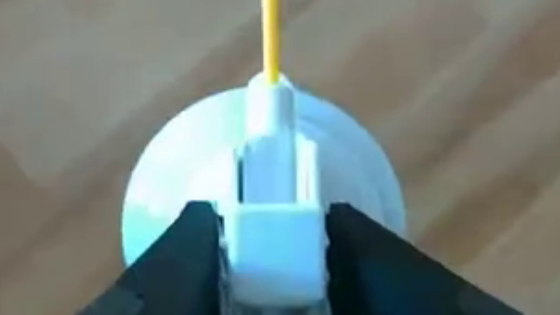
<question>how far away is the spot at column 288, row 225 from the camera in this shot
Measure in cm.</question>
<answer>9.1cm.</answer>
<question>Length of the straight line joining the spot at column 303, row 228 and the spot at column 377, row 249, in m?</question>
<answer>0.011m.</answer>
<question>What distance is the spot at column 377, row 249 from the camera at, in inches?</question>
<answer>3.4in.</answer>
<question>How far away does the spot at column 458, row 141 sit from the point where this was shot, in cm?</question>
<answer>35.3cm.</answer>
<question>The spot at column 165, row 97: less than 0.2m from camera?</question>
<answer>No.</answer>
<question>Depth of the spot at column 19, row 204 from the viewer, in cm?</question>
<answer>28.4cm.</answer>
